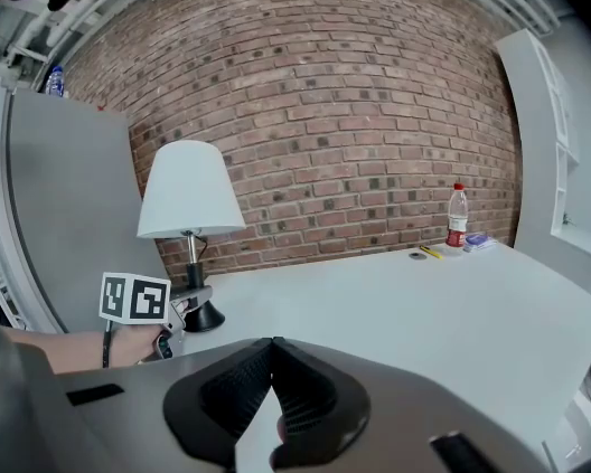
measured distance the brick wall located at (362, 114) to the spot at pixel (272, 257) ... 0.654 m
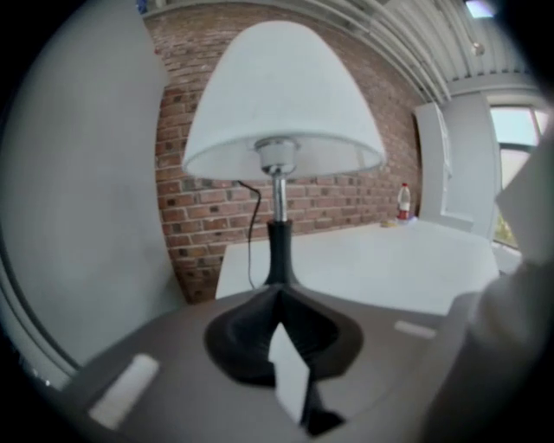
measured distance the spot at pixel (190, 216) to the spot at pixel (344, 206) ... 0.770 m
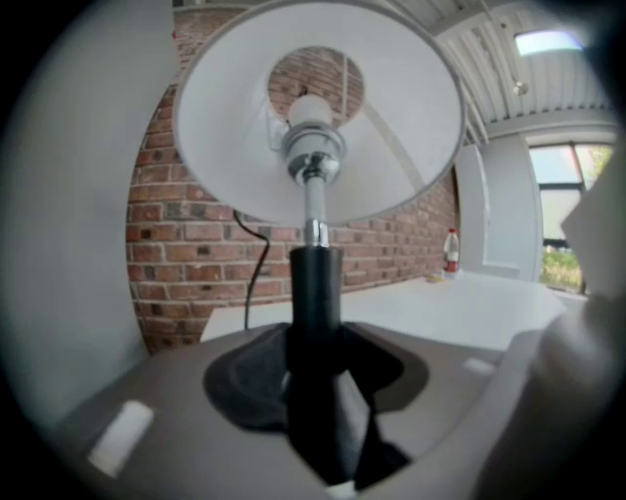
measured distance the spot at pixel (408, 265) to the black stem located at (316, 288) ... 0.837 m
